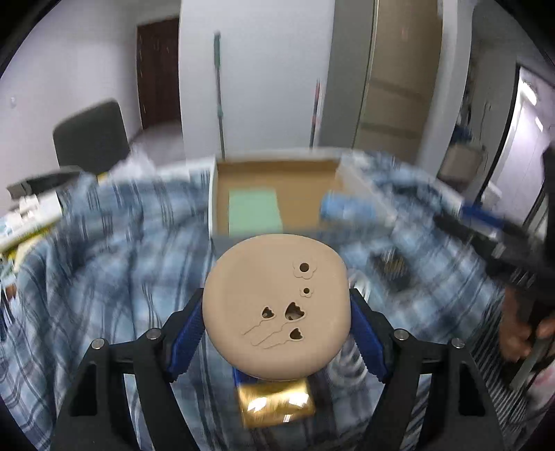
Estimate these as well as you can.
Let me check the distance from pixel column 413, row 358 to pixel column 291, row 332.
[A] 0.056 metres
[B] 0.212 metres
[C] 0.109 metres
A
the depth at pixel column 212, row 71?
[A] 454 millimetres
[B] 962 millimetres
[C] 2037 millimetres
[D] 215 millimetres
B
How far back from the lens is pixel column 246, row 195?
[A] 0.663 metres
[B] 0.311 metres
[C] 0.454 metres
B
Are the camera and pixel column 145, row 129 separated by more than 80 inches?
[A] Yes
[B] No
A
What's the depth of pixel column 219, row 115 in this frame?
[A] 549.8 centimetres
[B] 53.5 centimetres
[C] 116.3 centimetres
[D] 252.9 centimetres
C
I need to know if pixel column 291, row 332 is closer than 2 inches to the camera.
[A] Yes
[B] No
B
